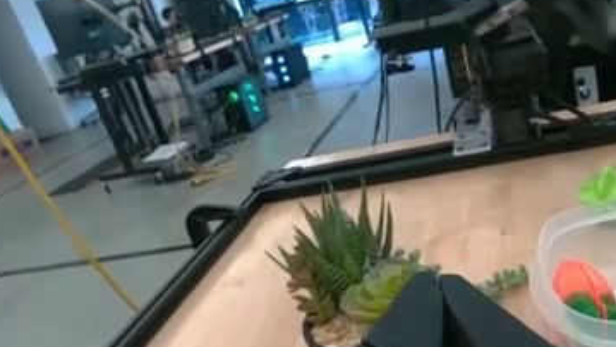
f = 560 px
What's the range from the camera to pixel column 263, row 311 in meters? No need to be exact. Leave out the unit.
0.5
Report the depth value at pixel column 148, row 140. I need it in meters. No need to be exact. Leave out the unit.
4.5
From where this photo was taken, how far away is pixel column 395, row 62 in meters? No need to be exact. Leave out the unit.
1.2
